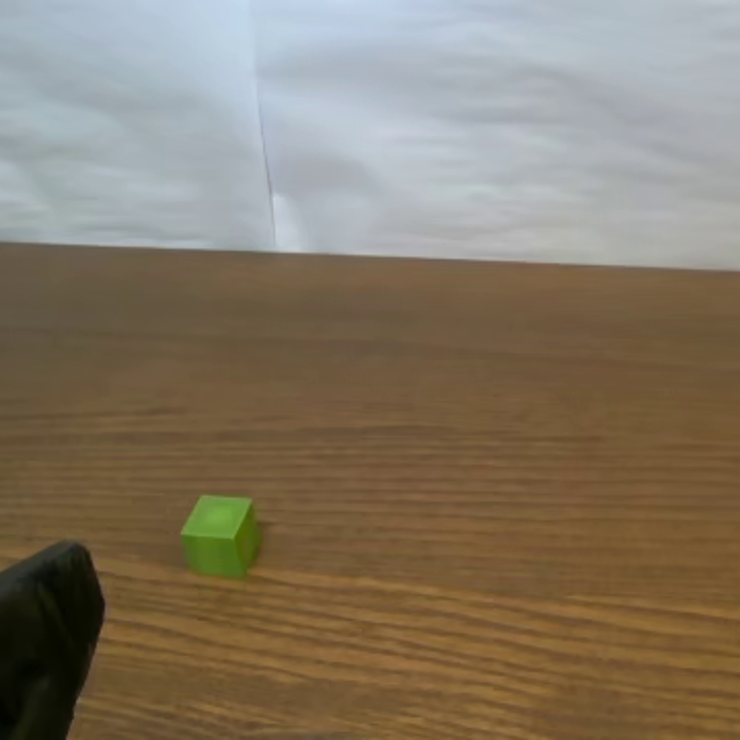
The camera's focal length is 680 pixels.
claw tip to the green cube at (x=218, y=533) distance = 23 cm
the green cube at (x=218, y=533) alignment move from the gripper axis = 10 cm to the left, then 13 cm down
